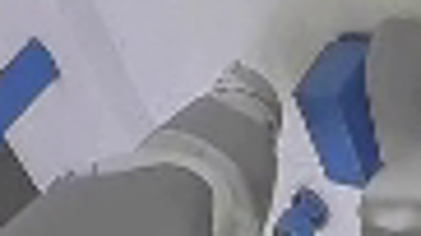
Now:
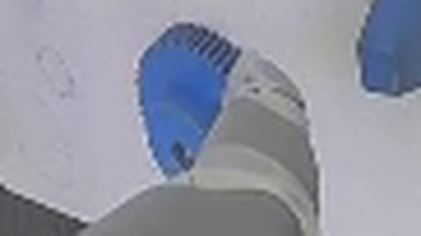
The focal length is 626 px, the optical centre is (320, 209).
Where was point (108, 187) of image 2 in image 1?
out of view
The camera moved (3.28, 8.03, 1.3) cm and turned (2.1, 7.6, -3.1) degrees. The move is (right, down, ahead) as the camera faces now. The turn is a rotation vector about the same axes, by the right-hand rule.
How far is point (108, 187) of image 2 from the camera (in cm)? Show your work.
In image 1: out of view, so can't triangulate
Estimated depth ~ 29.6 cm
